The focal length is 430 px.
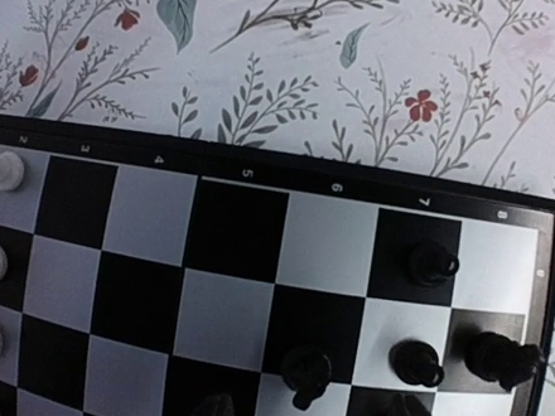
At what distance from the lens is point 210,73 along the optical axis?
0.17 m

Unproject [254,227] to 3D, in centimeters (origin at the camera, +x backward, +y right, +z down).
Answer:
(-14.8, -0.8, 0.7)

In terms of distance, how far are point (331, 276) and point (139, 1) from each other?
0.15 metres

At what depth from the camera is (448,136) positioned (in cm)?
16.6

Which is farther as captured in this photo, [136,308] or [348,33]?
[348,33]

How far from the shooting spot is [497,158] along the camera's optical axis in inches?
6.45

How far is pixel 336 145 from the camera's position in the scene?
0.17 m

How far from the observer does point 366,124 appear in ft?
0.55

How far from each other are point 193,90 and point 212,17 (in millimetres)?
36

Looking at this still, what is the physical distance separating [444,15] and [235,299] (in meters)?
0.15

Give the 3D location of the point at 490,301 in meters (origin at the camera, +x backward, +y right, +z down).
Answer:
(-0.141, 0.077, 0.035)

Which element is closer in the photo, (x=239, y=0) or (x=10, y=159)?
(x=10, y=159)

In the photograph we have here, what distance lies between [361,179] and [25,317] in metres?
0.14

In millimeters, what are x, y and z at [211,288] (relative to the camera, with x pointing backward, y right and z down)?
(-146, -23, 28)

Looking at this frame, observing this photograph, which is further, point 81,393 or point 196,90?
point 196,90

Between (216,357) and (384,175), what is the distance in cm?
8.7

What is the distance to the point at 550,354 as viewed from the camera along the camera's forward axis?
152mm

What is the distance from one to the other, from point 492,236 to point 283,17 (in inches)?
4.94

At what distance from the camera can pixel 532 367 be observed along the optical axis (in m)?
0.11

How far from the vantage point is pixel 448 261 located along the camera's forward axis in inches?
5.50

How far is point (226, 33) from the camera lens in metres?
0.17
